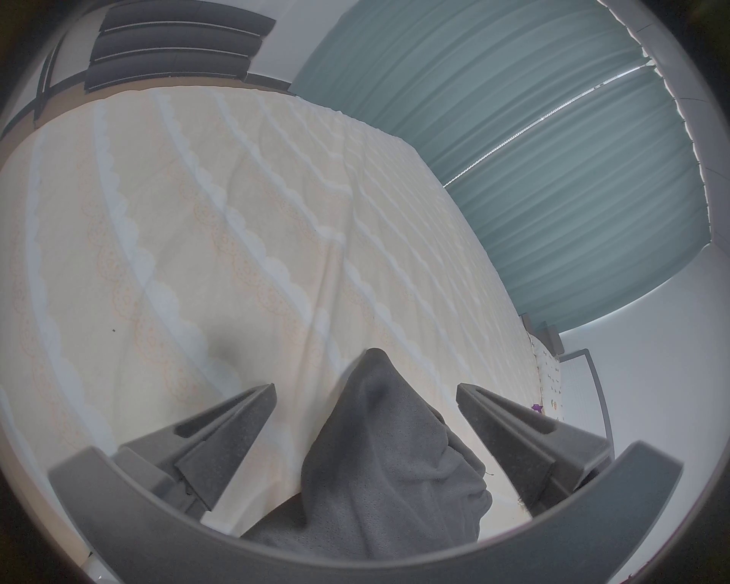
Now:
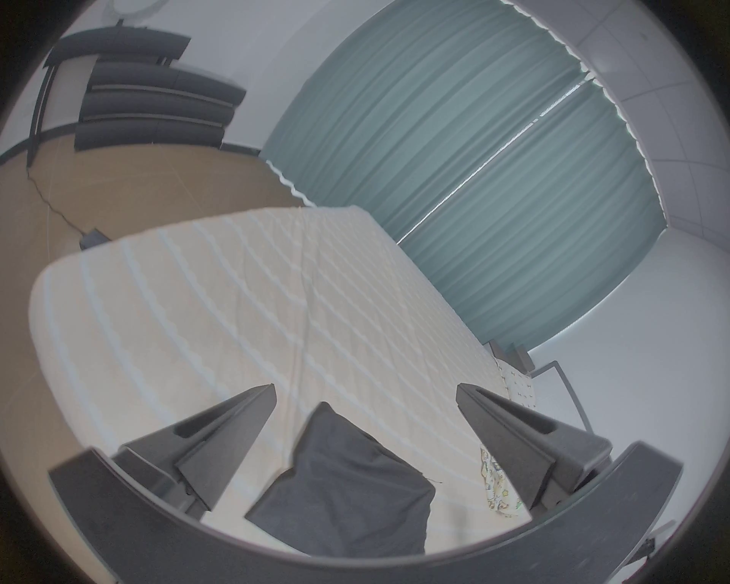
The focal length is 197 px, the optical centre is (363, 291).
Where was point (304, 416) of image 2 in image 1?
[335, 378]
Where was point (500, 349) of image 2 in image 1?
[531, 326]
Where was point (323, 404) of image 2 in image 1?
[373, 352]
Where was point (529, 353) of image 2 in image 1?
[561, 335]
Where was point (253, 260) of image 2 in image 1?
[276, 129]
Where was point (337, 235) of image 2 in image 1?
[384, 150]
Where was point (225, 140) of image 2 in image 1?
[250, 71]
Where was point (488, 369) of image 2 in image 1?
[525, 343]
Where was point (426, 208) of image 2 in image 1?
[477, 154]
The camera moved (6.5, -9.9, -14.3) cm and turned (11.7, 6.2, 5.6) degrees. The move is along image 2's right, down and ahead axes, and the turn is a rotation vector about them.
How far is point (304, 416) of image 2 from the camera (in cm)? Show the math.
Match in image 1: (335, 378)
Lens distortion: too large to triangulate
Estimated depth ≈ 26.9 cm
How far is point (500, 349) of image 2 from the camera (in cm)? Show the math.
Match in image 1: (531, 326)
Lens distortion: too large to triangulate
Estimated depth ≈ 170.1 cm
